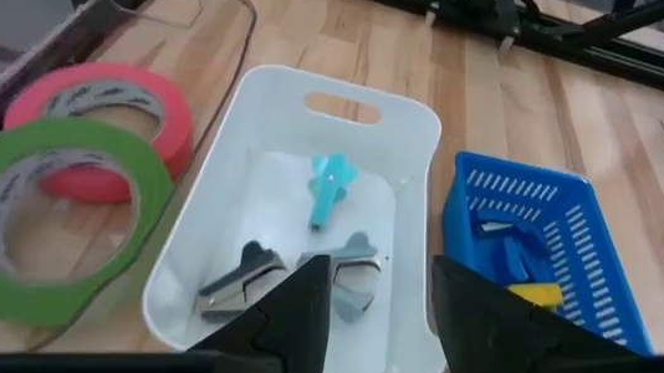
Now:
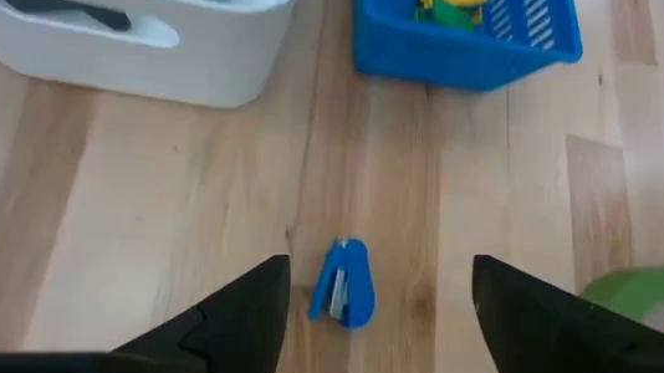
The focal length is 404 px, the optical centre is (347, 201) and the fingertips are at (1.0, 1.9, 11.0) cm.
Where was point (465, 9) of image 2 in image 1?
[544, 307]
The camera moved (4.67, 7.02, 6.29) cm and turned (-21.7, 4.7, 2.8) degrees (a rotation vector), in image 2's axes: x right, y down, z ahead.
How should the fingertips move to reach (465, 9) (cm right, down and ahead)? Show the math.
Same point in image 1: (544, 307)
Lens distortion: small
Corrected for the turn = (544, 307) rotated by (21.7, -4.7, -2.8) degrees = (502, 142)
Parallax in y = 142 - 9 = 133 px
Pixels from centre = 142 - 201 = -59 px
Depth = (focal length * move down - pixels from centre * move ahead) / parallax = (404 * 7.02 - (-59) * 6.29) / 133 = (2836.08 - (-371.11)) / 133 = 3207.19 / 133 = 24.1 cm
Right of the camera: about 7.1 cm
Down from the camera: about -11.6 cm
From the fingertips = (right, down, depth) - fingertips = (7.1, -11.6, 24.1) - (1.0, 1.9, 11.0) = (6.1, -13.5, 13.1) cm
Between the fingers? no
